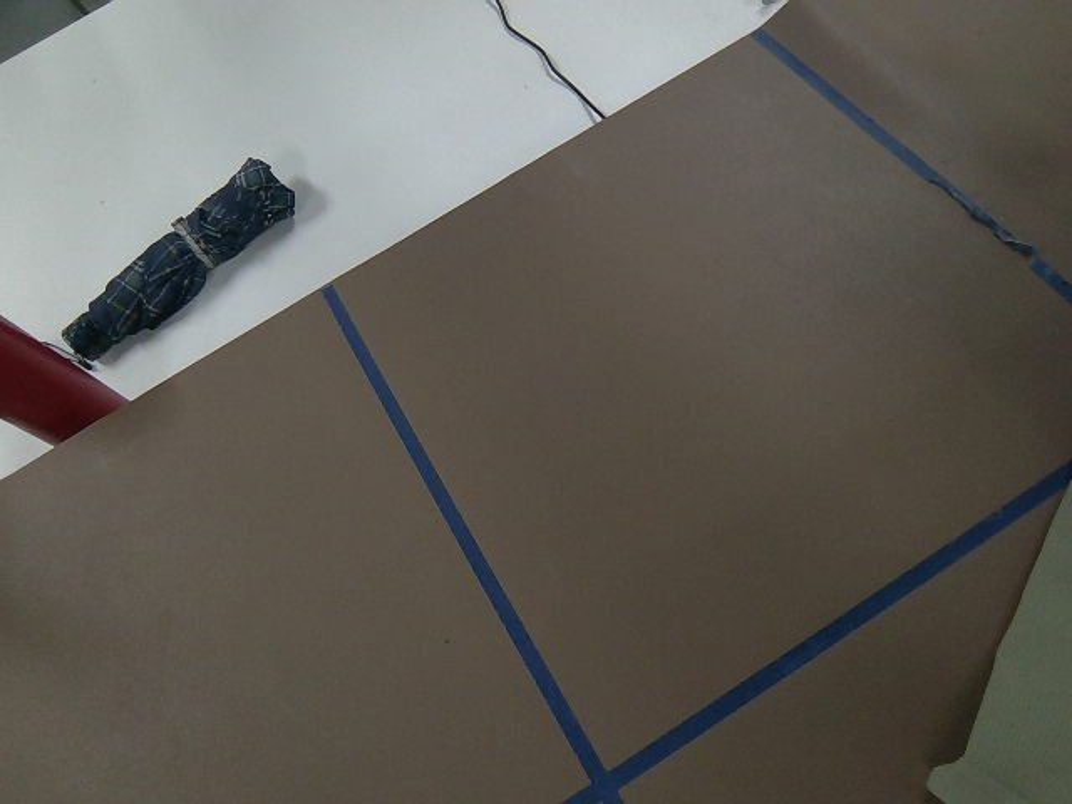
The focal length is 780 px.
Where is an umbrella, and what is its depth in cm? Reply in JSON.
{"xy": [164, 277], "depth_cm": 72.5}
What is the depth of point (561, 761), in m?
0.43
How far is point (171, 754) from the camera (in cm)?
47.0
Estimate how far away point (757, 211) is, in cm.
55.7
